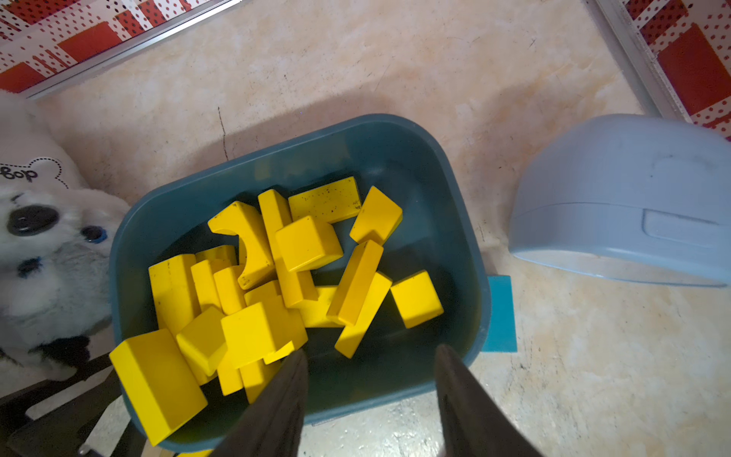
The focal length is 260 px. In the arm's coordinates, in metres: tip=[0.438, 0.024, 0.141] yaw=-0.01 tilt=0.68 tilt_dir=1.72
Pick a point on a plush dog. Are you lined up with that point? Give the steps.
Plush dog: pixel (74, 218)
Going straight down, the gripper lands at: (388, 321)
Gap right in the image ≈ -0.222 m
Gap up in the image ≈ 0.070 m
Image right, in the arm's axes = (cos(yaw), sin(yaw)) = (cos(-0.01), sin(-0.01)) = (1.000, -0.010)
Image up, in the arm's axes = (-sin(yaw), cos(yaw)) = (0.010, 1.000)
Move = gap right × image right + gap up × image up = -0.222 × (1.000, -0.010) + 0.070 × (0.010, 1.000) = (-0.221, 0.072) m
New position = tip + move = (0.438, 0.024) + (-0.221, 0.072) = (0.217, 0.096) m
Length of the move = √((-0.221)² + 0.072²) = 0.232 m
Lined up (within 0.02 m)? 0.232 ≥ 0.02, so no
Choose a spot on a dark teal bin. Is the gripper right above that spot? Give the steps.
Dark teal bin: pixel (377, 148)
Going straight down, the gripper lands at: (388, 321)
Gap right in the image ≈ -0.005 m
Gap up in the image ≈ 0.124 m
Image right, in the arm's axes = (cos(yaw), sin(yaw)) = (cos(-0.01), sin(-0.01)) = (1.000, -0.010)
Image up, in the arm's axes = (-sin(yaw), cos(yaw)) = (0.010, 1.000)
Move = gap right × image right + gap up × image up = -0.005 × (1.000, -0.010) + 0.124 × (0.010, 1.000) = (-0.004, 0.124) m
New position = tip + move = (0.438, 0.024) + (-0.004, 0.124) = (0.434, 0.148) m
Length of the move = √((-0.004)² + 0.124²) = 0.124 m
Lined up (within 0.02 m)? 0.124 ≥ 0.02, so no
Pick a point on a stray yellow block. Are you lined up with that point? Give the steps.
Stray yellow block: pixel (153, 372)
Going straight down, the gripper lands at: (388, 321)
Gap right in the image ≈ -0.145 m
Gap up in the image ≈ -0.023 m
Image right, in the arm's axes = (cos(yaw), sin(yaw)) = (cos(-0.01), sin(-0.01)) = (1.000, -0.010)
Image up, in the arm's axes = (-sin(yaw), cos(yaw)) = (0.010, 1.000)
Move = gap right × image right + gap up × image up = -0.145 × (1.000, -0.010) + (-0.023) × (0.010, 1.000) = (-0.145, -0.022) m
New position = tip + move = (0.438, 0.024) + (-0.145, -0.022) = (0.293, 0.002) m
Length of the move = √((-0.145)² + (-0.022)²) = 0.147 m
Lined up (within 0.02 m)? 0.147 ≥ 0.02, so no
